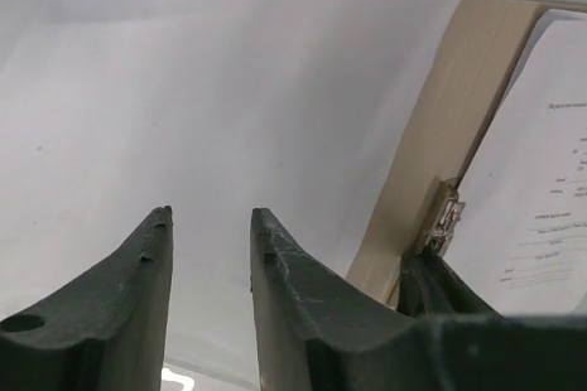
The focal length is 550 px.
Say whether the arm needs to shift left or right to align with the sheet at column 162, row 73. Should be left.
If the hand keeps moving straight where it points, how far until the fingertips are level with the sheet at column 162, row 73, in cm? Approximately 7.1 cm.
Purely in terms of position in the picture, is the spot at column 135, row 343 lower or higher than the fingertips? In the picture, the spot at column 135, row 343 appears lower than the fingertips.
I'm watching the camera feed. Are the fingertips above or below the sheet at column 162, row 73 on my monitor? The fingertips appear below the sheet at column 162, row 73 in the camera image.
